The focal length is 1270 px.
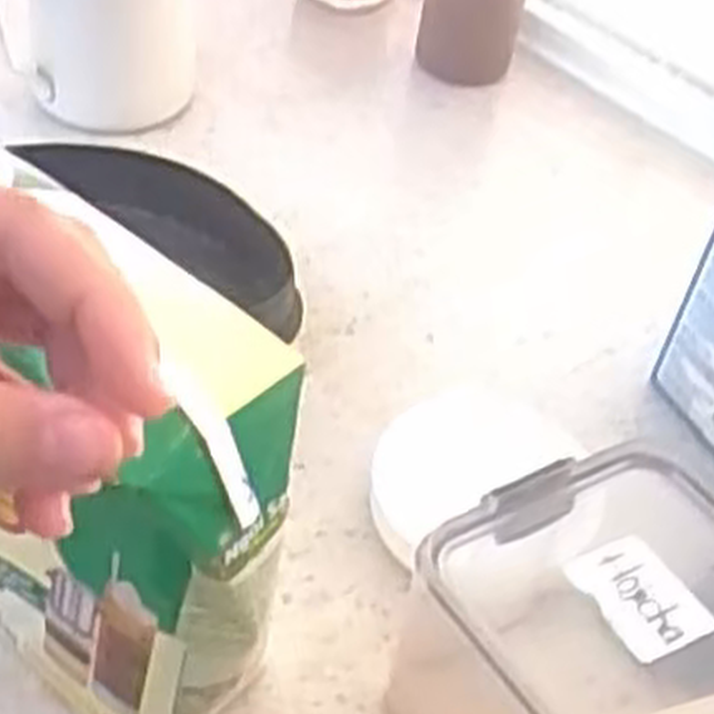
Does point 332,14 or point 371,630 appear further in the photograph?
point 332,14

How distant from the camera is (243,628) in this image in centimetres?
38.7

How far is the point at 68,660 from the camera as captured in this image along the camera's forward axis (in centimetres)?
42.6

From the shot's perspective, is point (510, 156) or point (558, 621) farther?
point (510, 156)

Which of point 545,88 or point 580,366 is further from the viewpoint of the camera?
point 545,88

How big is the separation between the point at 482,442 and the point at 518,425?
0.021 metres

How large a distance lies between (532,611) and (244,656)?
144 mm

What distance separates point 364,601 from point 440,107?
34.7 centimetres

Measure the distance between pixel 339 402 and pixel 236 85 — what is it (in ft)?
0.796

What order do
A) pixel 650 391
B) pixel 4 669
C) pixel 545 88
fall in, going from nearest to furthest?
1. pixel 4 669
2. pixel 650 391
3. pixel 545 88

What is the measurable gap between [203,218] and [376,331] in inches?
4.37

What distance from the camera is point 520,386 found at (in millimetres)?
591

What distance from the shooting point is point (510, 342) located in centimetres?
60.7

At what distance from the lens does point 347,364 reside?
58.6cm

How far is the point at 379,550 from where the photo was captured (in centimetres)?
51.3

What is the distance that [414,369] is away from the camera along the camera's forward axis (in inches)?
23.08

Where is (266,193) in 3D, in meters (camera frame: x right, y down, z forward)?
(-0.047, -0.085, 0.663)

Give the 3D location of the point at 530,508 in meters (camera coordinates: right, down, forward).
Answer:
(0.057, 0.050, 0.420)

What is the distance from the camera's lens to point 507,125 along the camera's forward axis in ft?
2.424

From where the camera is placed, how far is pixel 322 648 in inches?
18.75

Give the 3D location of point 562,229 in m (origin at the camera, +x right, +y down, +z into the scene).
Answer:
(0.106, -0.066, 0.664)

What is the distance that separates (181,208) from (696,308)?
224mm

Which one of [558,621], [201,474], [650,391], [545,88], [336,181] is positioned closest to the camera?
[201,474]
